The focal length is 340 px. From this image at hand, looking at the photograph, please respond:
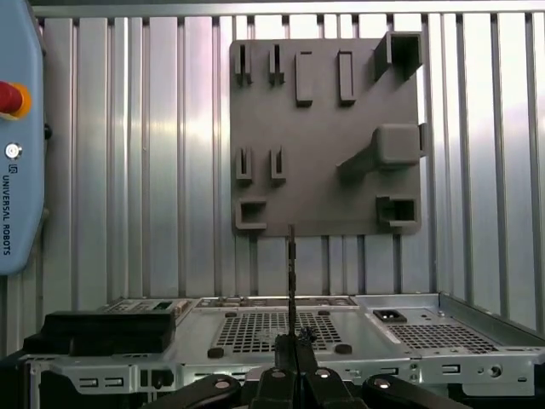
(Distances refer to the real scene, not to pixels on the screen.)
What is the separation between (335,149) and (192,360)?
254mm

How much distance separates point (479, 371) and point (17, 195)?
1.355 ft

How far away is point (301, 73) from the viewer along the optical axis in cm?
36.0

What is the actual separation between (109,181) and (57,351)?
0.668ft

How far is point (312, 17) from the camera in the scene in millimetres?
378

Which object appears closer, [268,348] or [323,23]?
[268,348]

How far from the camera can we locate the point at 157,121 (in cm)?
37.3

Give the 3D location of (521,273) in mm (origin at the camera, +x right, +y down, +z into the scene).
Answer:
(277, 71, 370)

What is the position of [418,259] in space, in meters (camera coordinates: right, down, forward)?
(0.162, 0.056, 0.370)

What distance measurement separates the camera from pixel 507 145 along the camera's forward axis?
37.4 cm

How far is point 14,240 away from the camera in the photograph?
32.9 cm

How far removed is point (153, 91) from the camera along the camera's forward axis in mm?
374

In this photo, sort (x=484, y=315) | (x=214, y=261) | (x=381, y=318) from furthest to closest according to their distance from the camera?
(x=214, y=261) > (x=381, y=318) > (x=484, y=315)

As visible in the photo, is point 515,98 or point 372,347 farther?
point 515,98

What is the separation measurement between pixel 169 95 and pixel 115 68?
6.8 cm

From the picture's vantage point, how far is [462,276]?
370mm

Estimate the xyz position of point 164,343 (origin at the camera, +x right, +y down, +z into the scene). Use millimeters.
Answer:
(-70, 89, 221)

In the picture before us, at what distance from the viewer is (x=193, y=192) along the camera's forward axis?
371 mm

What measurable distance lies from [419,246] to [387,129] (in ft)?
0.624

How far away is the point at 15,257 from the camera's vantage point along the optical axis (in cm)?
32.9

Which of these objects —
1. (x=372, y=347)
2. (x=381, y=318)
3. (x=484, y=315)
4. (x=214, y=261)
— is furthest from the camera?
(x=214, y=261)

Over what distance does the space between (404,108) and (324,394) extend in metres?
0.342

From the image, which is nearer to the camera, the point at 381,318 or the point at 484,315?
the point at 484,315
